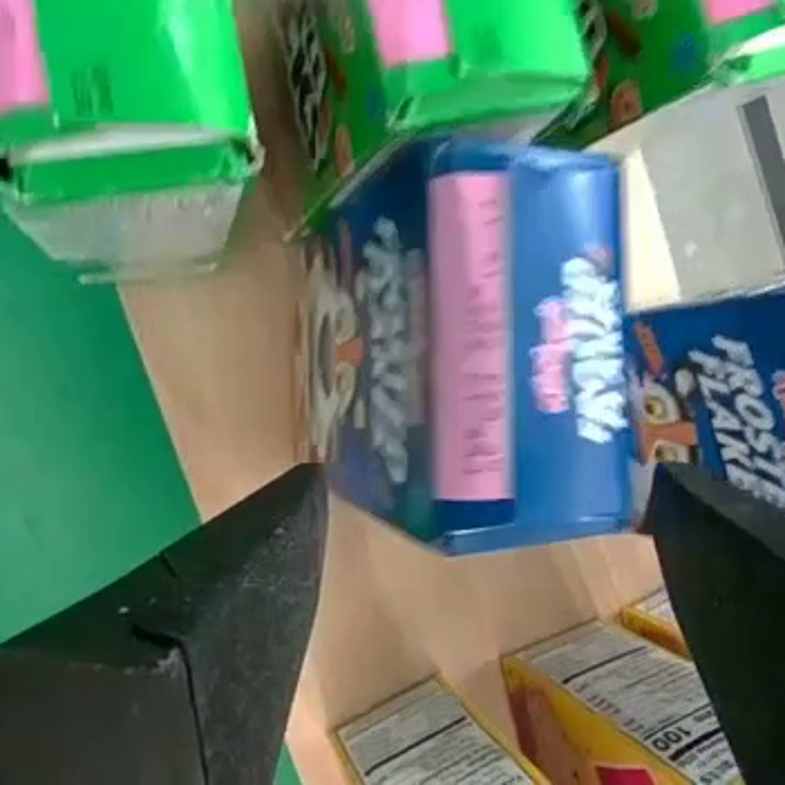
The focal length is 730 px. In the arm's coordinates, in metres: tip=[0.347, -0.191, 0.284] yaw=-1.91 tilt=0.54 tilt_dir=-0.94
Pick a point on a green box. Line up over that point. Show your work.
Green box: pixel (421, 57)
Spot straight below the gripper: (477, 496)
Offset right in the picture: about -0.010 m
Offset up in the picture: about 0.072 m
Picture right, in the arm's axes = (cos(yaw), sin(yaw)) = (cos(-1.91), sin(-1.91)) = (-0.333, -0.943)
Picture up, in the arm's axes = (-sin(yaw), cos(yaw)) = (0.943, -0.333)
Move = offset right * picture right + offset up * picture up = -0.010 * (-0.333, -0.943) + 0.072 * (0.943, -0.333) = (0.071, -0.015) m
New position = tip + move = (0.347, -0.191) + (0.071, -0.015) = (0.418, -0.206) m
Length of the move = sqrt(0.071^2 + (-0.015)^2) = 0.073 m
Lined up already (within 0.02 m)? 0.073 >= 0.02, so no
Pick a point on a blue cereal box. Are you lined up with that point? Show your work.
Blue cereal box: pixel (470, 428)
Spot straight below the gripper: (477, 496)
Offset right in the picture: about -0.002 m
Offset up in the picture: about 0.011 m
Picture right, in the arm's axes = (cos(yaw), sin(yaw)) = (cos(-1.91), sin(-1.91)) = (-0.333, -0.943)
Picture up, in the arm's axes = (-sin(yaw), cos(yaw)) = (0.943, -0.333)
Move = offset right * picture right + offset up * picture up = -0.002 * (-0.333, -0.943) + 0.011 * (0.943, -0.333) = (0.011, -0.002) m
New position = tip + move = (0.347, -0.191) + (0.011, -0.002) = (0.358, -0.193) m
Length of the move = sqrt(0.011^2 + (-0.002)^2) = 0.011 m
Lined up (within 0.02 m)? 0.011 < 0.02, so yes
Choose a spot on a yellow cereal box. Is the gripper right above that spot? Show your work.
Yellow cereal box: pixel (649, 618)
Spot straight below the gripper: (477, 496)
Offset right in the picture: about 0.113 m
Offset up in the picture: about -0.056 m
Picture right, in the arm's axes = (cos(yaw), sin(yaw)) = (cos(-1.91), sin(-1.91)) = (-0.333, -0.943)
Picture up, in the arm's axes = (-sin(yaw), cos(yaw)) = (0.943, -0.333)
Move = offset right * picture right + offset up * picture up = 0.113 * (-0.333, -0.943) + (-0.056) * (0.943, -0.333) = (-0.090, -0.088) m
New position = tip + move = (0.347, -0.191) + (-0.090, -0.088) = (0.257, -0.279) m
Length of the move = sqrt((-0.090)^2 + (-0.088)^2) = 0.126 m
Lined up (within 0.02 m)? 0.126 >= 0.02, so no
